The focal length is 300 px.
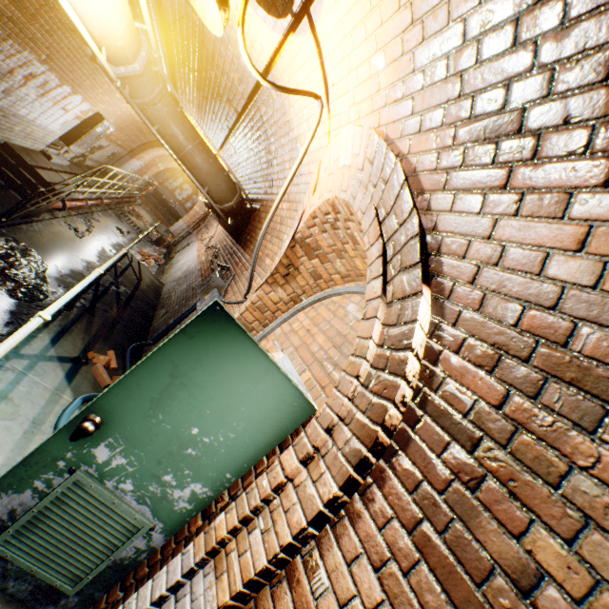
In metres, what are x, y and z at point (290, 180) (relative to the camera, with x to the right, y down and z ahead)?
(-0.12, -1.06, 2.60)

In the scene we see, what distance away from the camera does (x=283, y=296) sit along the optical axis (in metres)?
3.33

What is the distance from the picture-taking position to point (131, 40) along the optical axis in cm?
272

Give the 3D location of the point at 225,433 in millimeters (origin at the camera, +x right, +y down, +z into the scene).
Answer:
(-503, 825, 1949)

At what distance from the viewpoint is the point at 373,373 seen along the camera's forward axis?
147cm

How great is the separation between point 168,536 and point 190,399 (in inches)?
38.1

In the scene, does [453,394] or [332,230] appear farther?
[332,230]

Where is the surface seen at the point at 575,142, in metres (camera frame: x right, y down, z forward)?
(0.82, -0.49, 0.93)

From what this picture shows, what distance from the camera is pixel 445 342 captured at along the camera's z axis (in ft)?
4.25

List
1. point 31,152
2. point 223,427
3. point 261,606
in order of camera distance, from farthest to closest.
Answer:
point 31,152, point 223,427, point 261,606

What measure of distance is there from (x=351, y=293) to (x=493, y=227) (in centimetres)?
178

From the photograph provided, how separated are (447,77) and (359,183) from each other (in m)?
0.68

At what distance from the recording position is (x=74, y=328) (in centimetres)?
417

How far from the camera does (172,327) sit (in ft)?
16.8

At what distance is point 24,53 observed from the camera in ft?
16.1

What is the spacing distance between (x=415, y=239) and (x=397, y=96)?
2.75 ft

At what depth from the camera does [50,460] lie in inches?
68.8

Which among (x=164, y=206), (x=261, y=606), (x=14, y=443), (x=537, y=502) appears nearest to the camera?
(x=537, y=502)

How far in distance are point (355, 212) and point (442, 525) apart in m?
1.72

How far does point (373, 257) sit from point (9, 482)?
2.41 meters

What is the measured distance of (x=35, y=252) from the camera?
252 inches

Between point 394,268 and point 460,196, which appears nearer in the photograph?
point 460,196

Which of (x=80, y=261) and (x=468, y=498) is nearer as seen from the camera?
(x=468, y=498)
